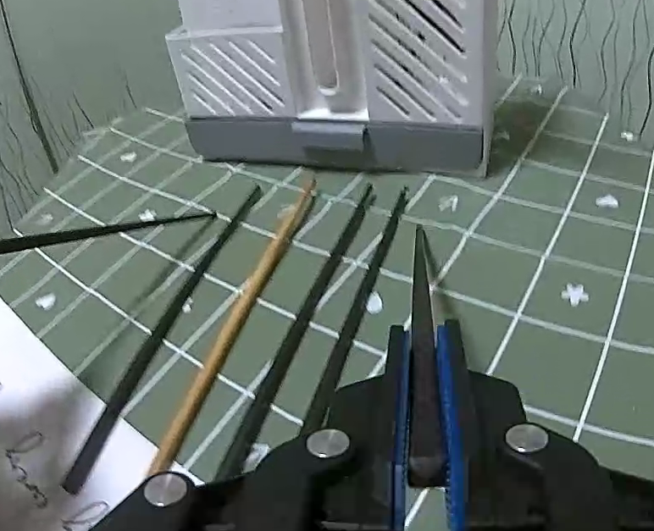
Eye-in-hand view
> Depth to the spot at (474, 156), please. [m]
About 0.338 metres.
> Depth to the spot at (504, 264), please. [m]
About 0.282 metres.
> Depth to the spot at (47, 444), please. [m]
About 0.236 metres.
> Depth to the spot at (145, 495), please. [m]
About 0.072 metres.
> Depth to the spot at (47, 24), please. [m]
About 0.729 metres.
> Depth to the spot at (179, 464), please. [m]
About 0.223 metres.
